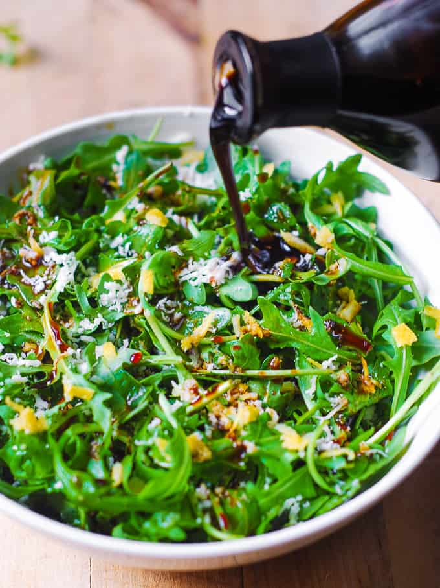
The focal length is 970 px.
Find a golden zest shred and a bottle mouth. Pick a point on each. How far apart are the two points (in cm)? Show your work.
Golden zest shred: at (26, 419), depth ≈ 39.7 cm
Bottle mouth: at (234, 87), depth ≈ 40.9 cm
Offset across the image ≈ 16.2 cm
Depth offset = 40.9 − 39.7 = 1.2 cm
Straight-line distance = √(offset across the image² + depth offset²) = √(16.2² + 1.2²) = 16.2 cm
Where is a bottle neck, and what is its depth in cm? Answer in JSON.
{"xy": [280, 82], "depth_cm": 37.6}
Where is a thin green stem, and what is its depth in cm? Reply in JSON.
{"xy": [266, 373], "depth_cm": 42.0}
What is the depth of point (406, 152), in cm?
43.3
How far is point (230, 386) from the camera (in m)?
0.414
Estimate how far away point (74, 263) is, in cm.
45.8
